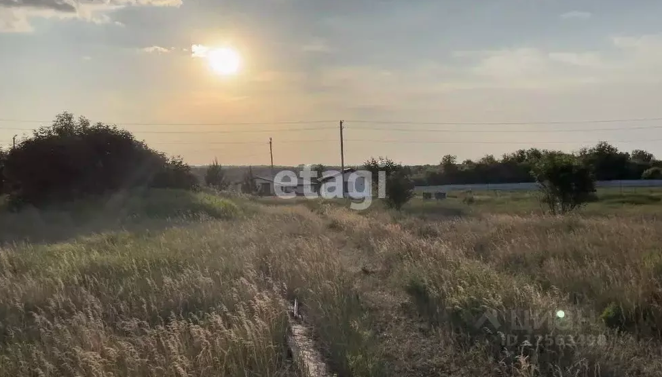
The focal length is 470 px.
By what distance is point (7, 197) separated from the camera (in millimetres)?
28037

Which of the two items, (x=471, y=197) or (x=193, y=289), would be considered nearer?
(x=193, y=289)

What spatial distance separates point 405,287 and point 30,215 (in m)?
21.9

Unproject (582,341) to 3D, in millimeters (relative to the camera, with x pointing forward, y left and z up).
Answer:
(4626, -2456, -1497)

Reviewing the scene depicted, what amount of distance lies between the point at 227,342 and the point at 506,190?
5732 centimetres

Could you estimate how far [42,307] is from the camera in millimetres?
6798

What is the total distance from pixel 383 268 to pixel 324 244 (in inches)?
90.8

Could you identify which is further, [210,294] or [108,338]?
[210,294]

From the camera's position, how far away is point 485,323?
531 cm

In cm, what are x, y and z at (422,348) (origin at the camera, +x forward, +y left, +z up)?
(519, -101, -176)

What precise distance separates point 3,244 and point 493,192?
164 feet

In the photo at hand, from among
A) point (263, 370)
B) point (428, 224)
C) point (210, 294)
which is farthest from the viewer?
point (428, 224)

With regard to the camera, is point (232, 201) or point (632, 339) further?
point (232, 201)

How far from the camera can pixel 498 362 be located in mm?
4494

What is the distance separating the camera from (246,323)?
5.30 m

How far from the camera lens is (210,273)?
7.97m

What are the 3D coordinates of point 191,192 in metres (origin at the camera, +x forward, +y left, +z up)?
(33.43, 9.86, -0.32)

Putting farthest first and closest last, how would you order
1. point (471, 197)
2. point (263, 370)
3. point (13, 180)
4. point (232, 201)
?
point (471, 197), point (232, 201), point (13, 180), point (263, 370)

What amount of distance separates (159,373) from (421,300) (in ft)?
12.3

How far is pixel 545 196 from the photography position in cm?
2412

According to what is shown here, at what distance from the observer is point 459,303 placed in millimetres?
5836

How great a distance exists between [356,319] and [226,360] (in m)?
1.87

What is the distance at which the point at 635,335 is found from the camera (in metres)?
5.05
